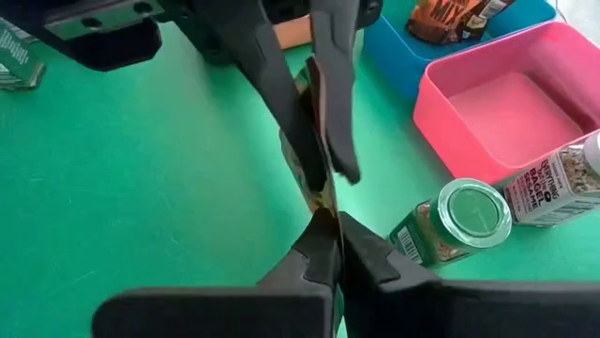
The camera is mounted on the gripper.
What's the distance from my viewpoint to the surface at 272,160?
~32.1 centimeters
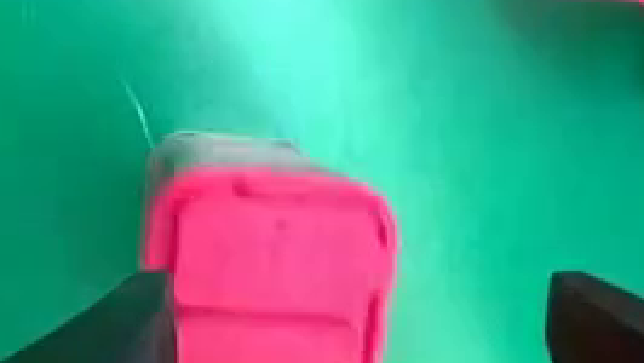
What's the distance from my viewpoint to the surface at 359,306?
~13.9 centimeters
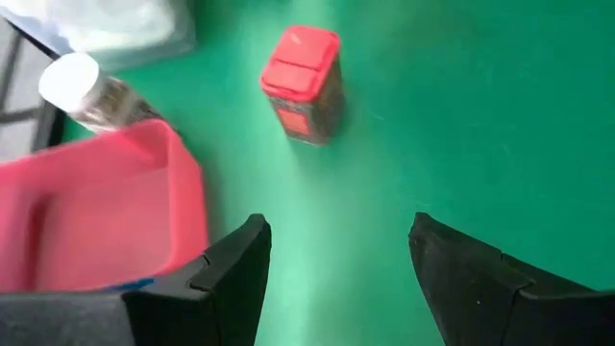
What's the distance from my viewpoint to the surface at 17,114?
~37.0 centimeters
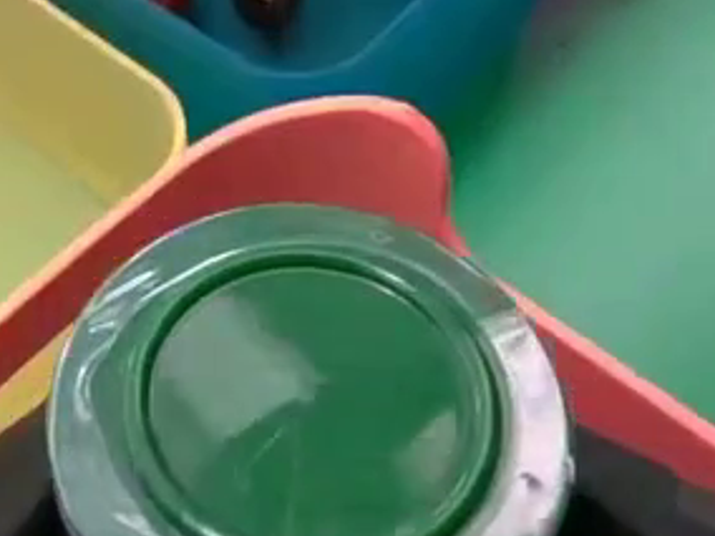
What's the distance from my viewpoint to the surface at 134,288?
~7.4 centimeters
